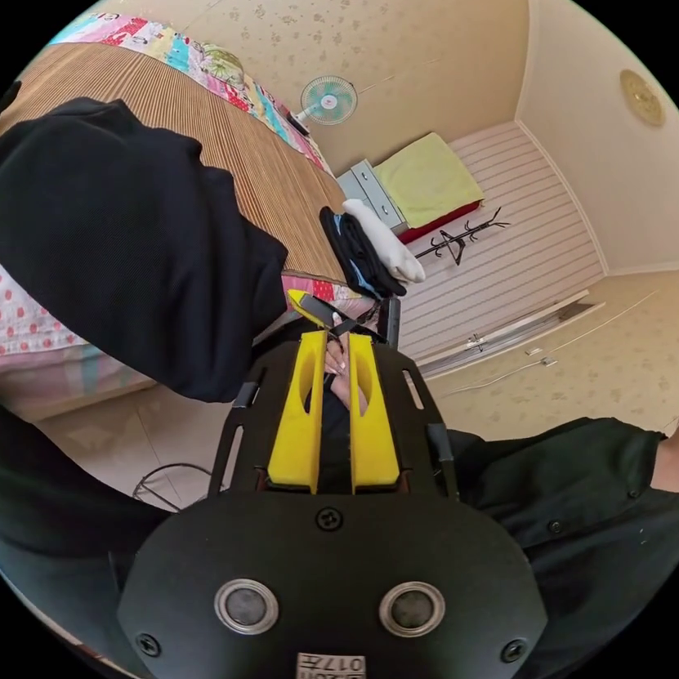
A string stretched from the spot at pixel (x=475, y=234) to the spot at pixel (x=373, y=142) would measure 1.8 meters.
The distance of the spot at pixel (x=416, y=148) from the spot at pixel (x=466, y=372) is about 2.9 meters.
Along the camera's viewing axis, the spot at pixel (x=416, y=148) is 2.4 meters out.
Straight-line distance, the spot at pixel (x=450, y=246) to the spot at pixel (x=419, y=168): 1.1 meters.
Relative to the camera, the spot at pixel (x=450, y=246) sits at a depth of 2.7 meters.
